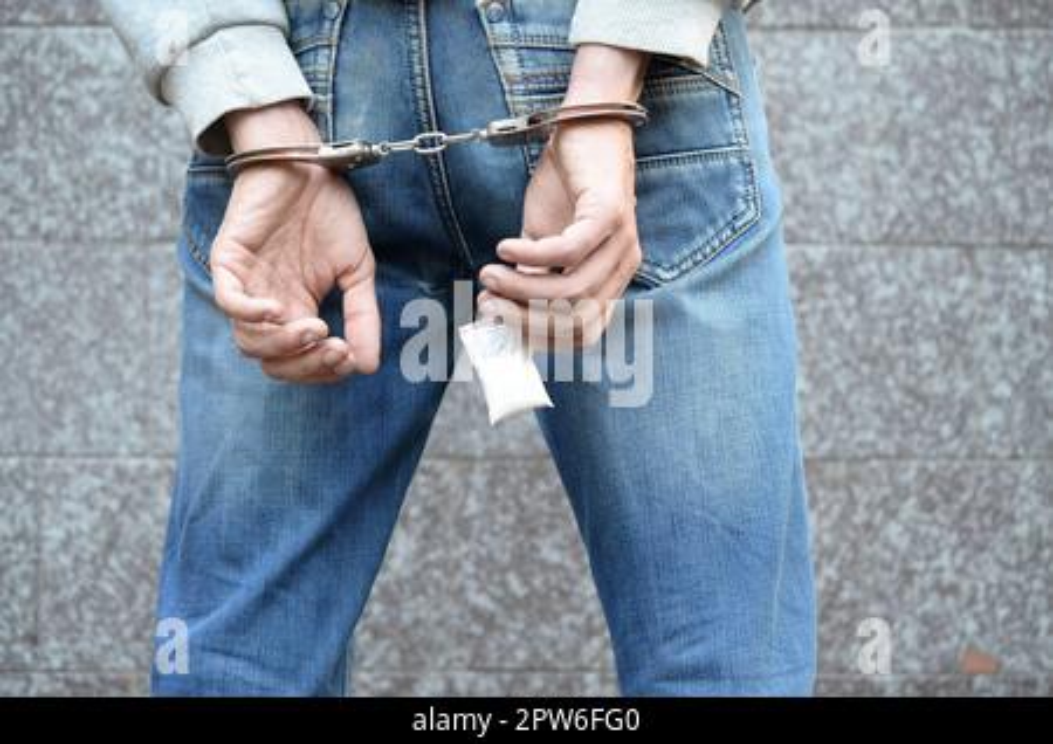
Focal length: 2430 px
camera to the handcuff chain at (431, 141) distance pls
About 1.40m

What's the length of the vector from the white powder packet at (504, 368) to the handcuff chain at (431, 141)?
About 0.14m

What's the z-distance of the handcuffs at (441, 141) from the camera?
About 1.39m

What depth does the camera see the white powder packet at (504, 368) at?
About 1.38m

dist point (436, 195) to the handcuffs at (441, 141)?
About 0.04m

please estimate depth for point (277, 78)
About 1.40m

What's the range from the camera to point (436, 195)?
About 1.42m

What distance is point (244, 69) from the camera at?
About 1.39m

